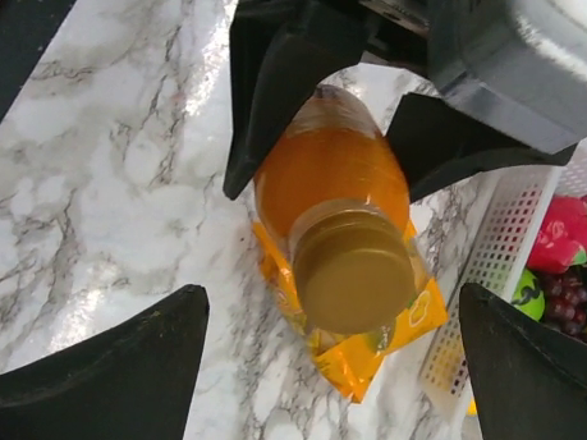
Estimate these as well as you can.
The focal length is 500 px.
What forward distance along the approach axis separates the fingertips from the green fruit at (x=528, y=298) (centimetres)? 19.9 centimetres
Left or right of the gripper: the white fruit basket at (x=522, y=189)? right
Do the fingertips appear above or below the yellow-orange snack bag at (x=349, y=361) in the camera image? above
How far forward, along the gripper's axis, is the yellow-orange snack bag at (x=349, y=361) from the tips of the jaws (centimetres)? 12.0 centimetres
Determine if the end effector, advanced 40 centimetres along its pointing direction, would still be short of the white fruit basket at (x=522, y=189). no
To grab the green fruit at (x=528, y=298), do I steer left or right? right
